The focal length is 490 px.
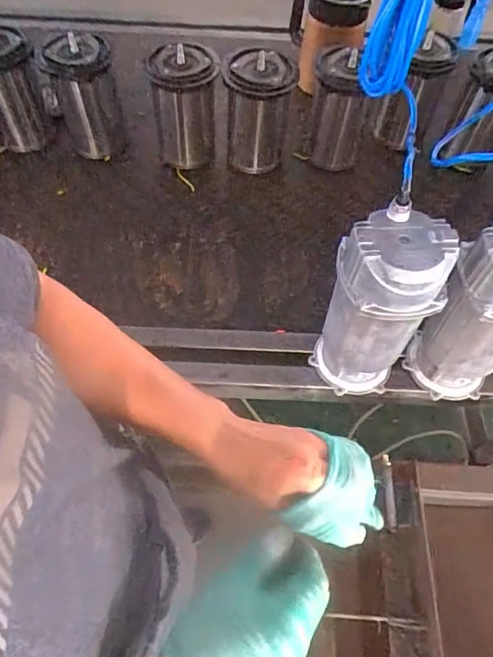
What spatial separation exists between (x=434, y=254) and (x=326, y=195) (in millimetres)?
539

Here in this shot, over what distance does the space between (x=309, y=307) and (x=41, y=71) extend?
2.278 ft

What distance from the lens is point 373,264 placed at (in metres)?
0.56

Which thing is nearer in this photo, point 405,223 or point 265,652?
point 265,652

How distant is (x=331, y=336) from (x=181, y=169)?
0.57m

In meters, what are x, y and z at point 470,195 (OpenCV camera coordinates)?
(0.518, -0.308, 1.130)

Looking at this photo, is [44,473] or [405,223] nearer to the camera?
[44,473]

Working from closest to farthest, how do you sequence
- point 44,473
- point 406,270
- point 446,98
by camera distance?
1. point 44,473
2. point 406,270
3. point 446,98

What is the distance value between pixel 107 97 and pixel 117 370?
2.436 feet

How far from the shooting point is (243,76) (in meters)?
0.91

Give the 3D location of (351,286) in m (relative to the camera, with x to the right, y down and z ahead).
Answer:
(0.130, -0.052, 0.603)

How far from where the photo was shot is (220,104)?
1000mm

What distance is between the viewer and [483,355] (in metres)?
0.67

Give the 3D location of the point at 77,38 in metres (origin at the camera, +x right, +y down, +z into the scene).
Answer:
(-0.325, -0.558, 0.937)

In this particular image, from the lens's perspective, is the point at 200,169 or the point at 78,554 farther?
the point at 200,169

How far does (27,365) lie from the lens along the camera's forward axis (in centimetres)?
31.0

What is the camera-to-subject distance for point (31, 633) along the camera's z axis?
269 millimetres

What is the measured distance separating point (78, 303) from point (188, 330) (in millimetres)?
370

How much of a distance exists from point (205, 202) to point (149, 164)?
16.8 centimetres

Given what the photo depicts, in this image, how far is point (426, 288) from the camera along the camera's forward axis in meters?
0.56

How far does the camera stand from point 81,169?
3.579ft

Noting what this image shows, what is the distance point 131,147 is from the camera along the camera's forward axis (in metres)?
1.08

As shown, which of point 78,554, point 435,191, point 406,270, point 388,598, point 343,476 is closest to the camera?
point 78,554
